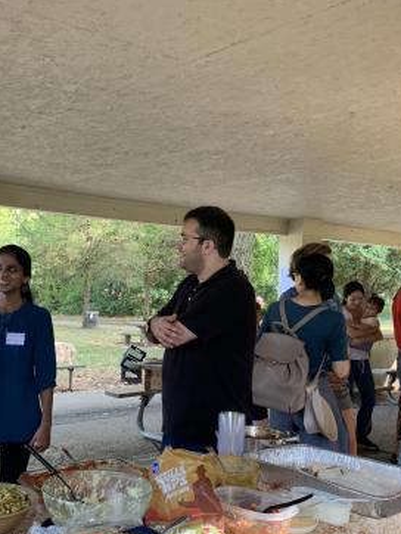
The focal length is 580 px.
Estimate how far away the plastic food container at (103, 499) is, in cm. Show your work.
Endpoints: (41, 495), (153, 492)
True size ≈ 24.8 cm
Size in pixels = √((153 - 41)² + (495 - 492)²) = 112 px
Depth = focal length × true size / size in pixels = 580 × 24.8 / 112 = 128.4 cm
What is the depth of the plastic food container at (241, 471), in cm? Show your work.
Endpoints: (221, 471), (260, 471)
True size ≈ 10.5 cm
Size in pixels = 260 - 221 = 39 px
Depth = focal length × true size / size in pixels = 580 × 10.5 / 39 = 156.2 cm
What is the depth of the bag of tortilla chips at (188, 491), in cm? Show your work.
Endpoints: (151, 480), (221, 480)
True size ≈ 16.1 cm
Size in pixels = 221 - 151 = 70 px
Depth = focal length × true size / size in pixels = 580 × 16.1 / 70 = 133.4 cm
